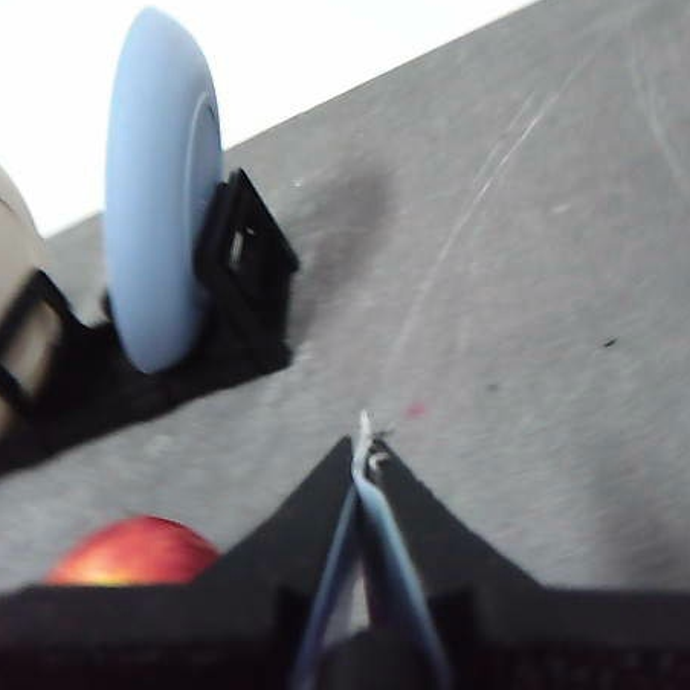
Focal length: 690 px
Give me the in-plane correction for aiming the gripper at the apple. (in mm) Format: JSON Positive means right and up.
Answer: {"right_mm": -73, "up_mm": -83}
